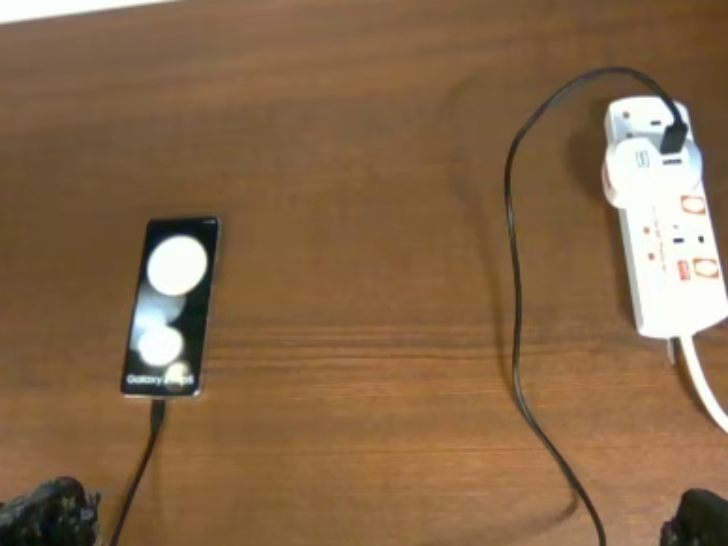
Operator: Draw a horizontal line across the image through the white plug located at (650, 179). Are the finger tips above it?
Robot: No.
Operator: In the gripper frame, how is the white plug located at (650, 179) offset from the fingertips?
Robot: Right: 20.0 centimeters, then down: 4.3 centimeters, then forward: 38.7 centimeters.
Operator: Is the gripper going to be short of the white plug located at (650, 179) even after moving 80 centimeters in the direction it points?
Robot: No.
